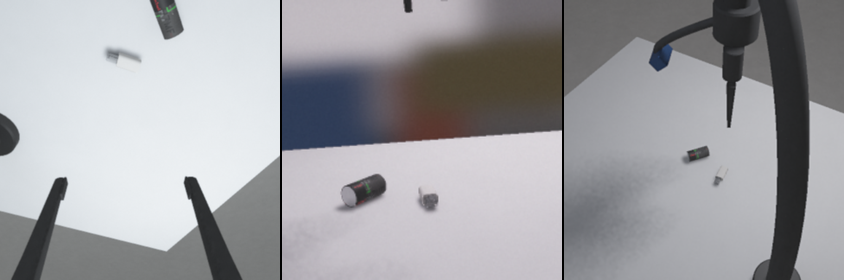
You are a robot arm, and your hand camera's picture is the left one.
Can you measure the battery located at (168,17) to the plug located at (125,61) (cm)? ~7.5 centimetres
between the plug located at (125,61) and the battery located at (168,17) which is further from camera the plug
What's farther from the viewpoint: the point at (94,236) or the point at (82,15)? the point at (94,236)
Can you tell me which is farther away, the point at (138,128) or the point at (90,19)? the point at (138,128)
